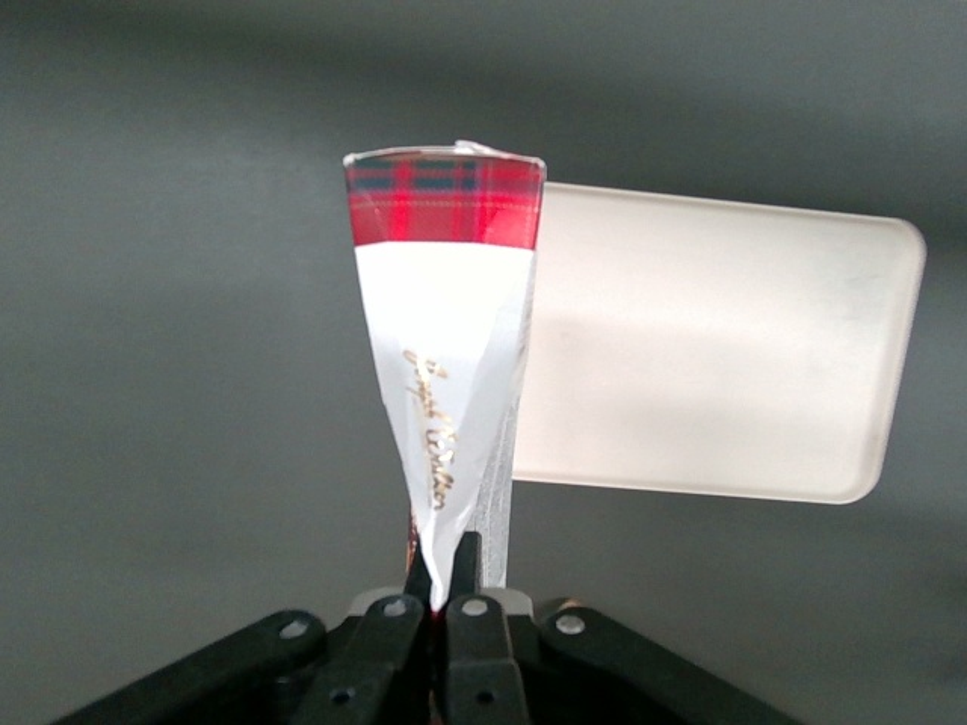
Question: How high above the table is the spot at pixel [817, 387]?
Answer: 0.0 centimetres

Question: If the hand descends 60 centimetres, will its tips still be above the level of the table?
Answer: no

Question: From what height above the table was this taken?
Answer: 52.6 centimetres

